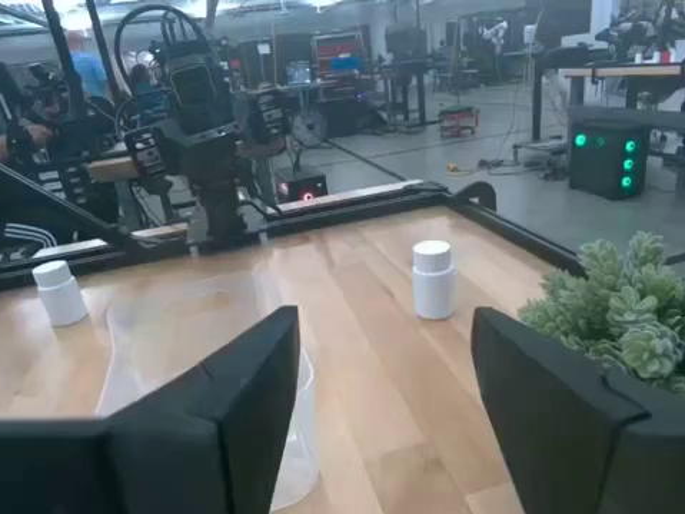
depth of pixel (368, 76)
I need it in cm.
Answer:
500.2 cm
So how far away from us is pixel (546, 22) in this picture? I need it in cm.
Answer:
416.1 cm
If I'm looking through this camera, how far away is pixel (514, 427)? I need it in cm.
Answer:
8.6 cm
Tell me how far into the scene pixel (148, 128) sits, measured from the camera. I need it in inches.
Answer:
20.1 in
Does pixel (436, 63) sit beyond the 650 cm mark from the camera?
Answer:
no
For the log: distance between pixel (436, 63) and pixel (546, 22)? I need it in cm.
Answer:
114.4 cm
